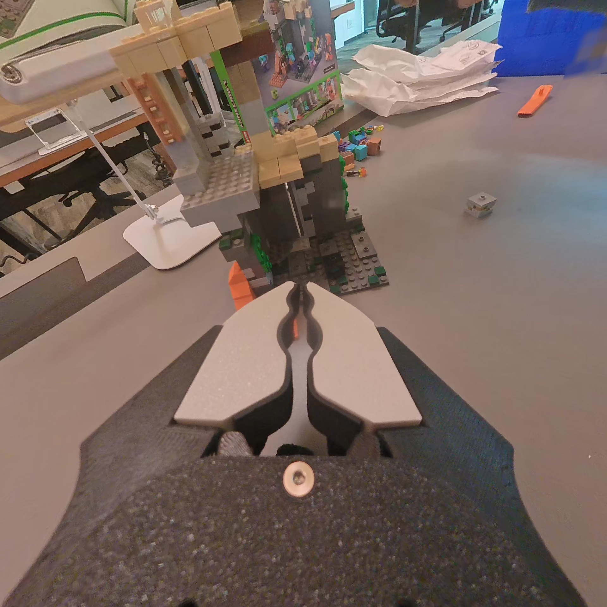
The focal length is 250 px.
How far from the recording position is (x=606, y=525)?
0.106 metres

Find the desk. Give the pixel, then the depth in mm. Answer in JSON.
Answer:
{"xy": [492, 328], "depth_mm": 168}

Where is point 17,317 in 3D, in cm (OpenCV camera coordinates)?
(-33.2, 1.7, 29.5)

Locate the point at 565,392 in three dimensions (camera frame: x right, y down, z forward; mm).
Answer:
(141, 48, 137)

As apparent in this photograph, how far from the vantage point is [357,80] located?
491 mm

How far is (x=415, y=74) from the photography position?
394 millimetres

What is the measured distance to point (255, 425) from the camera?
6.7 centimetres

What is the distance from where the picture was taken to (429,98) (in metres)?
0.400

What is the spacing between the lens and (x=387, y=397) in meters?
0.069

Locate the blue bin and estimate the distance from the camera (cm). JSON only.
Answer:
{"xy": [551, 36], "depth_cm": 36.5}

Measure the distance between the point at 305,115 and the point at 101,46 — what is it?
0.323 m

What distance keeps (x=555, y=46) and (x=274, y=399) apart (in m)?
0.623

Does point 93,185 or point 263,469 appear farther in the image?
point 93,185

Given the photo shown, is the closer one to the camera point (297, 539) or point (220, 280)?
point (297, 539)

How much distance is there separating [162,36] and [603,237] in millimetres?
313

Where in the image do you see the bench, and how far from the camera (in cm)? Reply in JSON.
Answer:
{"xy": [460, 328], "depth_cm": 17.3}

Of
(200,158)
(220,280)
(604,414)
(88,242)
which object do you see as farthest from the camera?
(88,242)

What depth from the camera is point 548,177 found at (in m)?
0.247

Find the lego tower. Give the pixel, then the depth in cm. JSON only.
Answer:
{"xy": [262, 184], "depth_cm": 18.4}

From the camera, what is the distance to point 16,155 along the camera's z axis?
1.182 metres

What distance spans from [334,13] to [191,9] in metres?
2.024
